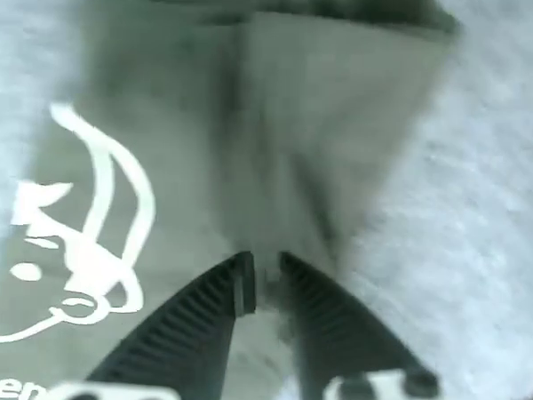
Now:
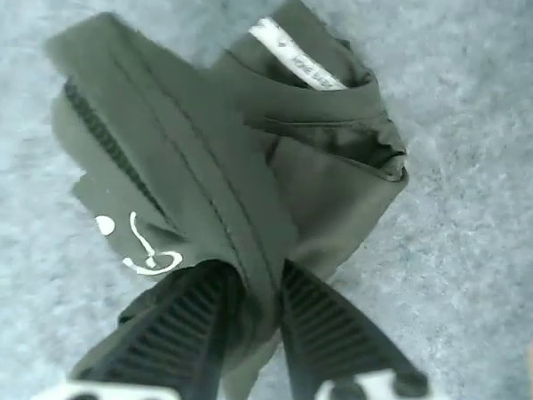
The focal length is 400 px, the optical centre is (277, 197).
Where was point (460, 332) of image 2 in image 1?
[523, 240]
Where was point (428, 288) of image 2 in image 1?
[473, 202]
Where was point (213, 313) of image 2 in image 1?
on the gripper
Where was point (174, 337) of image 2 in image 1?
on the gripper
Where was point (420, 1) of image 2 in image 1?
out of view
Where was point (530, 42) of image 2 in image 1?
out of view
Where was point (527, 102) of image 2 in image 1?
out of view
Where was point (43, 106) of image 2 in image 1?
out of view
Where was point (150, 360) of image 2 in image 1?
on the gripper
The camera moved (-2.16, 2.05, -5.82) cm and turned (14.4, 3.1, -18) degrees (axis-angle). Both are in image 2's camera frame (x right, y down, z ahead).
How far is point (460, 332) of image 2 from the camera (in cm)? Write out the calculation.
In image 1: (523, 240)
Lens distortion: small
Without the rotation = (523, 240) rotated by (-14.4, -3.1, 18) degrees = (471, 419)
Disparity in y = 419 - 332 = 87 px
Pixels from centre = 419 - 197 = 222 px
Depth = (focal length · move down - pixels from centre · move ahead) / disparity = (400 · 2.05 - 222 · (-5.82)) / 87 = (820 - (-1292.04)) / 87 = 2112.04 / 87 = 24.3 cm
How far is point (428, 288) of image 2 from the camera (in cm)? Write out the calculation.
In image 1: (473, 202)
Lens distortion: small
Without the rotation = (473, 202) rotated by (-14.4, -3.1, 18) degrees = (429, 362)
Disparity in y = 362 - 288 = 74 px
Pixels from centre = 362 - 197 = 165 px
Depth = (focal length · move down - pixels from centre · move ahead) / disparity = (400 · 2.05 - 165 · (-5.82)) / 74 = (820 - (-960.3)) / 74 = 1780.3 / 74 = 24.1 cm
